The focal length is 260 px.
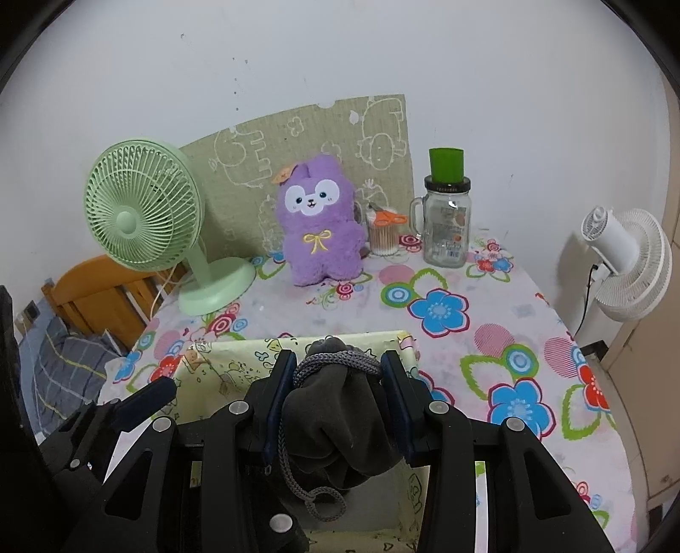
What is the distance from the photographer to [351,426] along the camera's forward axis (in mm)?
84

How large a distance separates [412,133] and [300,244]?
29.2 centimetres

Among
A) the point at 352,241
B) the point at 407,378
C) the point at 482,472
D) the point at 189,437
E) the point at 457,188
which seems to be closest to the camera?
the point at 189,437

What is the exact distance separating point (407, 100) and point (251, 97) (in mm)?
284

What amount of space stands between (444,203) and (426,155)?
15.4cm

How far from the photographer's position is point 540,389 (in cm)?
20.5

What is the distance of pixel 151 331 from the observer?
41.2 centimetres

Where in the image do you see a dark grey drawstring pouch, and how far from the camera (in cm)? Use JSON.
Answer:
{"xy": [336, 426], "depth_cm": 8.0}

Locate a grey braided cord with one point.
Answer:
(338, 357)

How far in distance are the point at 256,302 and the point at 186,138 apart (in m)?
0.374

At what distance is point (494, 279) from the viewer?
0.360 meters

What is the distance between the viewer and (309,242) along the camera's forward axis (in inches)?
15.79

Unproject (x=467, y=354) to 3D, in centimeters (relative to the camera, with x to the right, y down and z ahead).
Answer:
(14.9, 7.2, 26.9)

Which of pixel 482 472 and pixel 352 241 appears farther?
pixel 352 241

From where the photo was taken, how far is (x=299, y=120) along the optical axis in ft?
1.307

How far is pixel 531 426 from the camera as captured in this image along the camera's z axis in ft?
0.585

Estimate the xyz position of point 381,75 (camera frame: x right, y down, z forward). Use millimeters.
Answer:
(76, -380, 341)

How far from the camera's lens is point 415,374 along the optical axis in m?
0.160

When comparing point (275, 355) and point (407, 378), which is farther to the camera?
point (275, 355)
